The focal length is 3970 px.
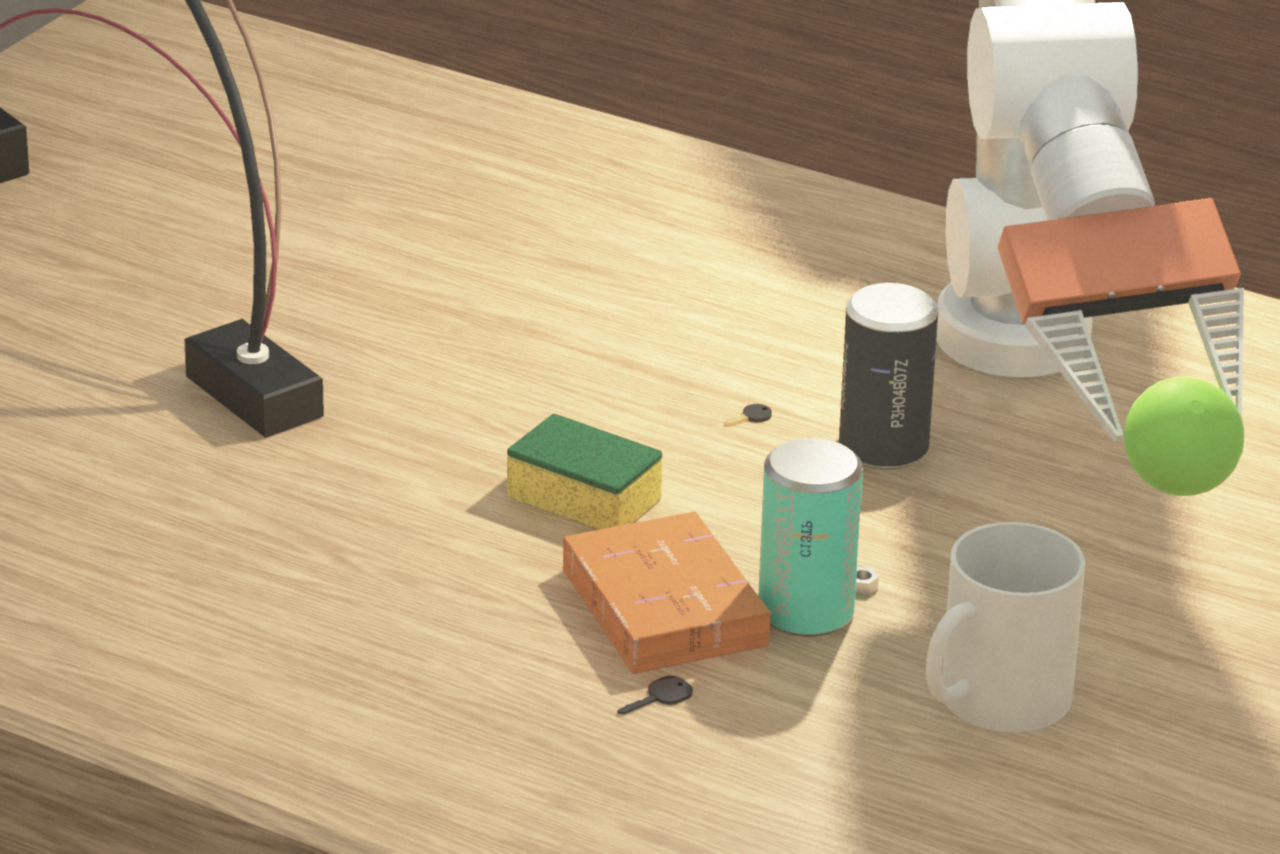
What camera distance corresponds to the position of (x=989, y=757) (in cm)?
257.3

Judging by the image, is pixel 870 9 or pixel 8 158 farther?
pixel 870 9

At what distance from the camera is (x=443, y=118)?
3333mm

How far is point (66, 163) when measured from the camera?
325.0cm

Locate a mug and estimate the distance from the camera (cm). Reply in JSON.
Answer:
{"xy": [1009, 627], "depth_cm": 255.5}

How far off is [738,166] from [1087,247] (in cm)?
71.0

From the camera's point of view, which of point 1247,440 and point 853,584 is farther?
point 1247,440

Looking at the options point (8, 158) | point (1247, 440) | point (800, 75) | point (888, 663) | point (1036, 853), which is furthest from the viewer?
point (800, 75)

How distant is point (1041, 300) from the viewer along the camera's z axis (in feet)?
8.439

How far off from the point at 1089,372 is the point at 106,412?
2.529ft

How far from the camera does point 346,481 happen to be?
284.3 cm

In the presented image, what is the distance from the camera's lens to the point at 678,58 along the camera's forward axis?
4826 mm

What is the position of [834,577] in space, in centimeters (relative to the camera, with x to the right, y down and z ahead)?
(13.0, 10.1, 266.2)

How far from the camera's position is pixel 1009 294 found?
9.751 ft

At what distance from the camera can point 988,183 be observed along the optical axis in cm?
295.0

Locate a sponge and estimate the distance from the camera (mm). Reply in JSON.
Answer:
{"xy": [584, 473], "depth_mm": 2781}

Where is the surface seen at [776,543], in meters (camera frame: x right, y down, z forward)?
(0.091, 0.078, 2.655)

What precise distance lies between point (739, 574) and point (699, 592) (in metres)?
0.036

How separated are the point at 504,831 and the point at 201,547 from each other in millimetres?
388
